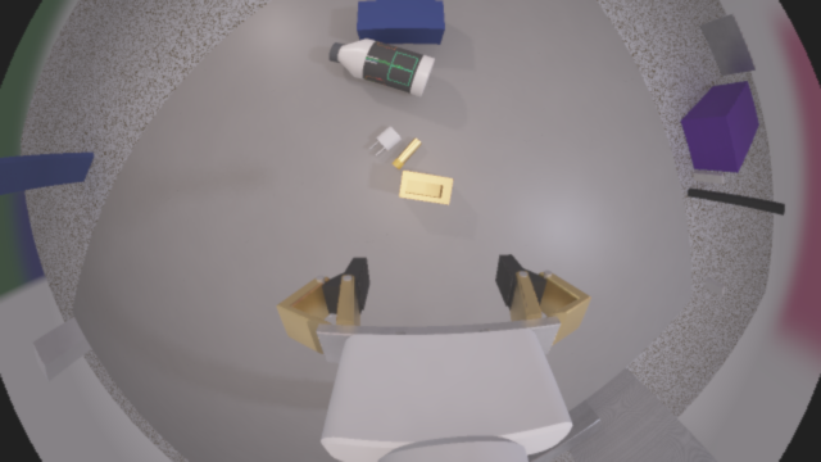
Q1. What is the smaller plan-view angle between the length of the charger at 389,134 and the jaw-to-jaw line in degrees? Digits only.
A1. 40

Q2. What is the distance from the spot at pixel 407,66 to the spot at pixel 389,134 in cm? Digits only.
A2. 10

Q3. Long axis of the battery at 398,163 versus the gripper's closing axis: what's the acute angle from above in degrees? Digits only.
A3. 48

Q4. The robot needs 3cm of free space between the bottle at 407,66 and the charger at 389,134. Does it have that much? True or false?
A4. true

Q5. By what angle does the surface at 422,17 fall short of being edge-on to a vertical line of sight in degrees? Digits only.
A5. 90

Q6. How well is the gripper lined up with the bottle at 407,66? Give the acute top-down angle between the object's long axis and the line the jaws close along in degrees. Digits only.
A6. 21

